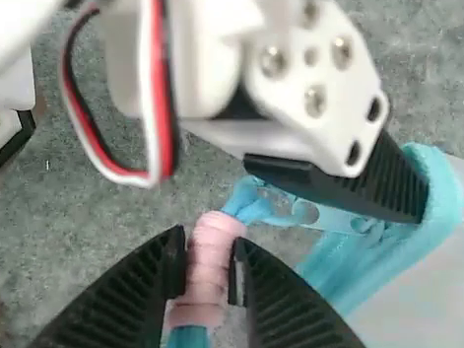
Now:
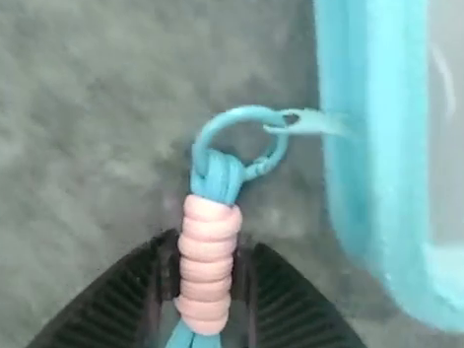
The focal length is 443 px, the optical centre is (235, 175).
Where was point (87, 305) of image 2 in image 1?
on the gripper
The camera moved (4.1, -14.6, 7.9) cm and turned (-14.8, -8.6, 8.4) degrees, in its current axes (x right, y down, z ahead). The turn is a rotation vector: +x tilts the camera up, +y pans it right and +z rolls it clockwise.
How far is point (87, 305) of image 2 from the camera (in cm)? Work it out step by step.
Same point in image 1: it moves with the camera, so can't triangulate
Depth by eye ≈ 9.6 cm
